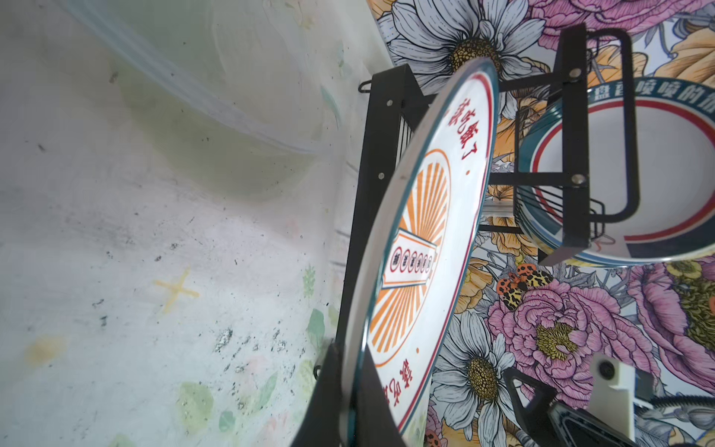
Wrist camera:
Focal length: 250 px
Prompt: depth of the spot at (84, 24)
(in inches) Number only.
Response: 5.5

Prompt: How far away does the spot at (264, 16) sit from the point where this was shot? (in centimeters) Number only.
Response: 23.2

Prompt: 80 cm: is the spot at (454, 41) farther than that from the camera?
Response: no

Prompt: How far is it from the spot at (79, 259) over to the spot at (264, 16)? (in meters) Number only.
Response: 0.228

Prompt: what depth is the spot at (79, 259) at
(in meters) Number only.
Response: 0.141

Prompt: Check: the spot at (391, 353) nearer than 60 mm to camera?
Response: no

